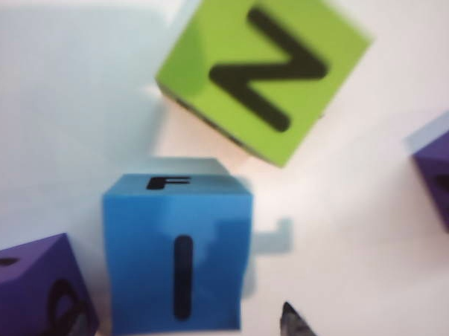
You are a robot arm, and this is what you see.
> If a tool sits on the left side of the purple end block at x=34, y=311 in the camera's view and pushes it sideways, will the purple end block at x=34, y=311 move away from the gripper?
no
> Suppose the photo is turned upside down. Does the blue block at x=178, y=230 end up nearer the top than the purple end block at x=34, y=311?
no
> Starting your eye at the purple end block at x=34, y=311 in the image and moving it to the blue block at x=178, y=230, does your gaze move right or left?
right
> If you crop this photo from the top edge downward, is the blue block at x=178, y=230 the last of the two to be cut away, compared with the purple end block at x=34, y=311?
no
